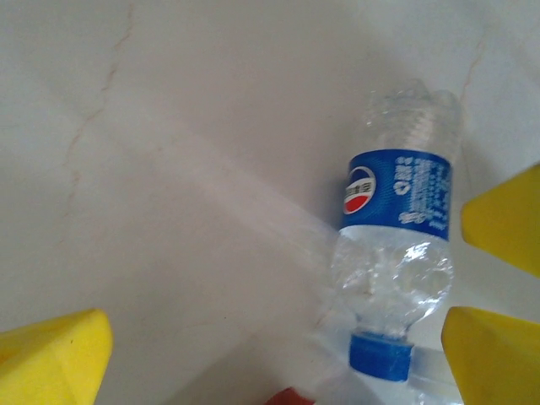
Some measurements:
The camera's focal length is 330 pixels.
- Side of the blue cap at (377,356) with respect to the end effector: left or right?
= right
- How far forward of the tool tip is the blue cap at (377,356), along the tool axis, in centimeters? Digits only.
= 4.0
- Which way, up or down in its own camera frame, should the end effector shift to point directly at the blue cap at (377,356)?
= down
